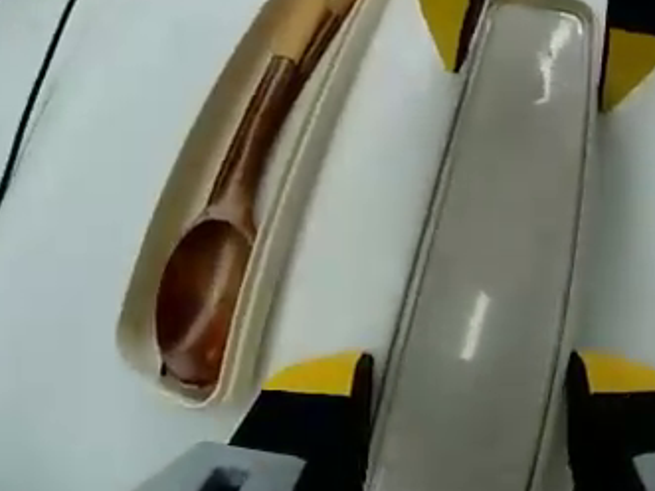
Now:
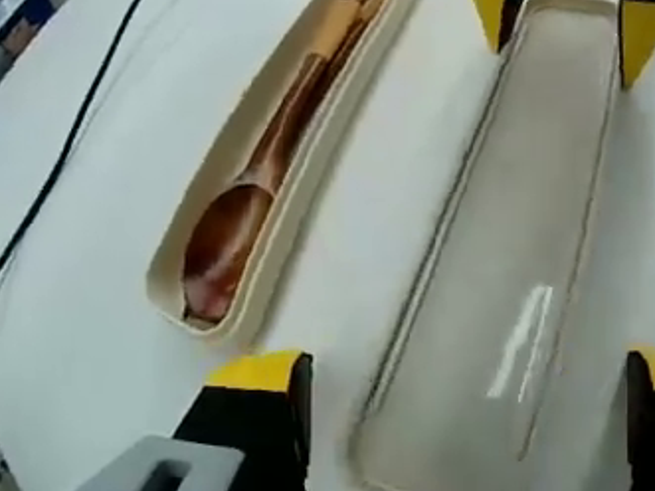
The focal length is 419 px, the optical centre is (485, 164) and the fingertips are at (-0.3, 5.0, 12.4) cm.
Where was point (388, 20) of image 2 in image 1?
[365, 13]
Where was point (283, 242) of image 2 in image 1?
[269, 280]
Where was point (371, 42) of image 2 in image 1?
[350, 37]
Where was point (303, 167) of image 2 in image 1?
[285, 191]
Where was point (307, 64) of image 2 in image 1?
[272, 69]
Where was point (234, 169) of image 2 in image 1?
[197, 200]
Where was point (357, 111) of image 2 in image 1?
[335, 123]
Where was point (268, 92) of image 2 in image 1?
[228, 103]
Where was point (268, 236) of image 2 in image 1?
[254, 274]
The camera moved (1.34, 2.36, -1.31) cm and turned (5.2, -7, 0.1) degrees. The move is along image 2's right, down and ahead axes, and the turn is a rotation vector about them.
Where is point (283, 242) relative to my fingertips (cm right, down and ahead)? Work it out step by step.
In image 1: (269, 280)
Lens distortion: too large to triangulate
Depth by eye ≈ 14.1 cm
Right of the camera ≈ -7.5 cm
Down from the camera ≈ 2.9 cm
Offset = (right, down, depth) − fingertips = (-7.5, 2.9, 14.1) − (-0.3, 5.0, 12.4) = (-7.2, -2.1, 1.7) cm
If I closed now, would that point be between the fingertips? no
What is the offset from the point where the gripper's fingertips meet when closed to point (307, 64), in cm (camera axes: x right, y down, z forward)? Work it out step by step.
In image 1: (272, 69)
Lens distortion: large, but it has little effect on this depth
Corrected for the turn = (272, 69) rotated by (-5.2, 7, -0.1) degrees = (336, 112)
Parallax in y = 112 − 64 = 48 px
Pixels from centre = 112 − 164 = -52 px
Depth = (focal length × move down − pixels from centre × move ahead) ÷ parallax = (419 × 2.36 − (-52) × (-1.31)) ÷ 48 = (988.84 − 68.12) ÷ 48 = 920.72 ÷ 48 = 19.2 cm
Right of the camera ≈ -8.9 cm
Down from the camera ≈ -5.0 cm
Offset = (right, down, depth) − fingertips = (-8.9, -5.0, 19.2) − (-0.3, 5.0, 12.4) = (-8.6, -10.0, 6.8) cm
If I closed now, would that point be between the fingertips? no
